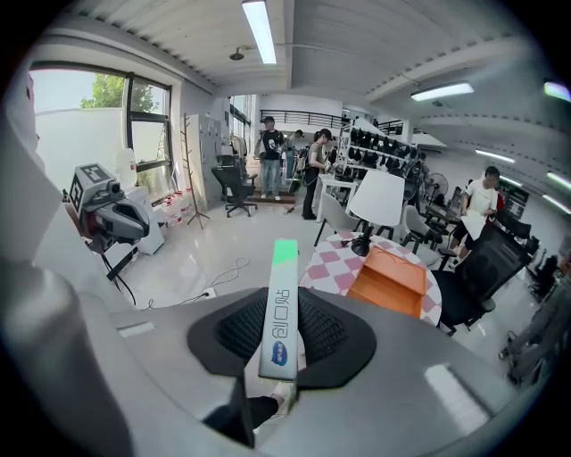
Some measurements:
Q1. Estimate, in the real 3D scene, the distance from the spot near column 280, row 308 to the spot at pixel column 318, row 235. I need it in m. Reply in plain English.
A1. Straight-line distance, the spot near column 280, row 308 to the spot at pixel column 318, row 235: 1.63 m.

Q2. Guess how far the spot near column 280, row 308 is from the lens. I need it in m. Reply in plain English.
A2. In this image, the depth of the spot near column 280, row 308 is roughly 0.09 m.

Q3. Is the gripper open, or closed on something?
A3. Closed on a slim box.

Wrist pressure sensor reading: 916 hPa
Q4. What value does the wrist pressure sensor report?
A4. 916 hPa

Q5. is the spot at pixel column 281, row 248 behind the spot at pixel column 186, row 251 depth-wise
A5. No

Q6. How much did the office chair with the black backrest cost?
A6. Can't tell from the photo.

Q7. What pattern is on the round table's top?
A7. A pink and white check.

